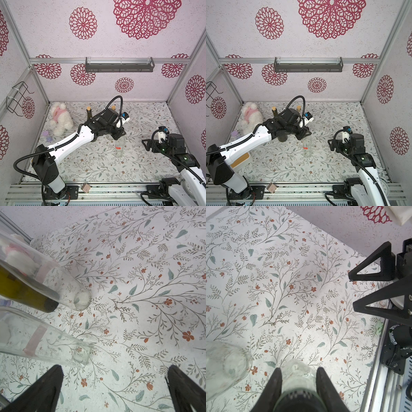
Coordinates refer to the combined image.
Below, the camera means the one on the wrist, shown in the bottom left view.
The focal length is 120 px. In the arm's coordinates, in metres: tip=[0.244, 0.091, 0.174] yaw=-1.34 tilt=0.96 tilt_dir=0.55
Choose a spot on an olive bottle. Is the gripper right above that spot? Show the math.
Olive bottle: at (5, 284)
Where the gripper would land: (149, 367)
Gap right in the picture ~ -0.311 m
Gap up in the picture ~ 0.175 m
Picture right, in the arm's axes = (cos(yaw), sin(yaw)) = (cos(-1.34), sin(-1.34)) = (0.229, -0.973)
Picture up, in the arm's axes = (-sin(yaw), cos(yaw)) = (0.973, 0.229)
Move = gap right * picture right + gap up * picture up = -0.311 * (0.229, -0.973) + 0.175 * (0.973, 0.229) = (0.099, 0.343) m
New position = tip + move = (0.244, 0.091) + (0.099, 0.343) = (0.343, 0.434) m
Length of the move = sqrt(0.099**2 + 0.343**2) = 0.357 m
Lined up (within 0.02 m)? 0.357 >= 0.02, so no
